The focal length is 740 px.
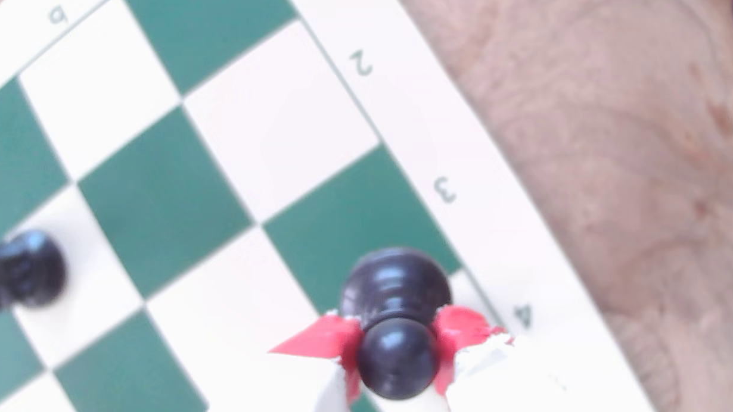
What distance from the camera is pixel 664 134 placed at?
182mm

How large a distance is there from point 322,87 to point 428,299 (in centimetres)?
8.2

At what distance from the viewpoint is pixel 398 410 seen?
183mm

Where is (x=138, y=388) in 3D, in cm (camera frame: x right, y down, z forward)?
(-6.1, 5.0, 18.5)

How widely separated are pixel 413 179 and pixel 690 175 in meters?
0.08

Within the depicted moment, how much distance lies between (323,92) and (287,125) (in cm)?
1.2

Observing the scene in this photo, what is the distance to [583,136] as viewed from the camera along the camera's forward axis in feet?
0.60

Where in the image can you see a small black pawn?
(395, 316)

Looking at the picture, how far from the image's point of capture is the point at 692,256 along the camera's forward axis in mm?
181

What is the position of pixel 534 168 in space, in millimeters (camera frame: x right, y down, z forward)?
(42, -9, 183)

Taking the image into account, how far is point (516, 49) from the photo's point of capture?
18.3cm

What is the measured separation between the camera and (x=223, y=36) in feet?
0.60

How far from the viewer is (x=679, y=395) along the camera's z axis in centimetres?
18.1

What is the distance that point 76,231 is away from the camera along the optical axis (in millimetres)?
185

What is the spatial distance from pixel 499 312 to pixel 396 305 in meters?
0.07
